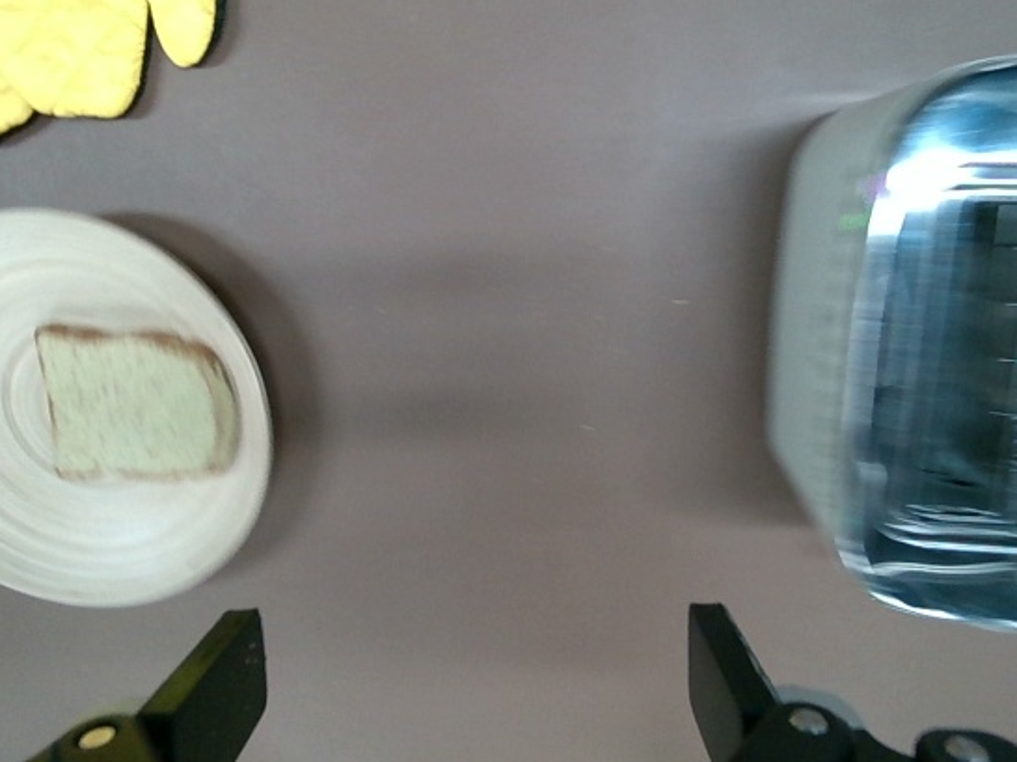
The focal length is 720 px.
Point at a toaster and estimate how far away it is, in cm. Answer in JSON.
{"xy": [965, 421], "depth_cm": 31.8}
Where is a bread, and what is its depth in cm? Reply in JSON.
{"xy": [131, 425], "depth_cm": 53.6}
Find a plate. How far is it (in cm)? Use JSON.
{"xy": [112, 550], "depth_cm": 56.3}
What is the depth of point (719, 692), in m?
0.12
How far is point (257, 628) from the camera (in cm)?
15.3
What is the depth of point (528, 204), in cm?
48.9
